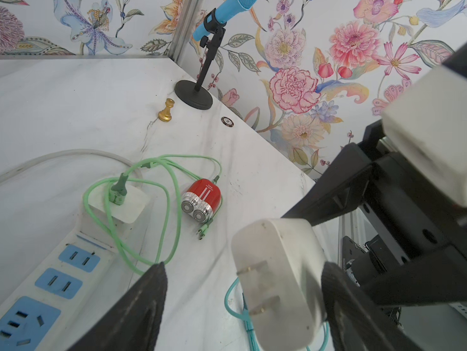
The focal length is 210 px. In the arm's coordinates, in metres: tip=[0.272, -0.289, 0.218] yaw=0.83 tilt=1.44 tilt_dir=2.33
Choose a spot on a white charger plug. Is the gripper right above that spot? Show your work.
White charger plug: at (289, 273)
Spot straight below the gripper: (245, 276)
Error right in the image ≈ 0.004 m
Error up in the image ≈ -0.009 m
Image right, in the arm's axes = (cos(yaw), sin(yaw)) = (cos(0.83), sin(0.83)) = (0.675, 0.738)
Image up, in the arm's axes = (-sin(yaw), cos(yaw)) = (-0.738, 0.675)
Move = error right × image right + error up × image up = 0.004 × (0.675, 0.738) + (-0.009) × (-0.738, 0.675) = (0.009, -0.003) m
Goal = tip + move = (0.272, -0.289) + (0.009, -0.003) = (0.281, -0.292) m
Length of the move = √(0.009² + (-0.003)²) = 0.009 m
Lined up (within 0.02 m)? 0.009 < 0.02, so yes
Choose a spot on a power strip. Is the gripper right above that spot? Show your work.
Power strip: at (26, 325)
Spot straight below the gripper: (245, 276)
Error right in the image ≈ -0.100 m
Error up in the image ≈ 0.017 m (measured in the arm's xy plane; from this camera angle, the point appears below the landing spot)
Image right, in the arm's axes = (cos(yaw), sin(yaw)) = (cos(0.83), sin(0.83)) = (0.675, 0.738)
Image up, in the arm's axes = (-sin(yaw), cos(yaw)) = (-0.738, 0.675)
Move = error right × image right + error up × image up = -0.100 × (0.675, 0.738) + 0.017 × (-0.738, 0.675) = (-0.080, -0.062) m
Goal = tip + move = (0.272, -0.289) + (-0.080, -0.062) = (0.192, -0.351) m
Length of the move = √((-0.080)² + (-0.062)²) = 0.101 m
Lined up (within 0.02 m)? 0.101 ≥ 0.02, so no
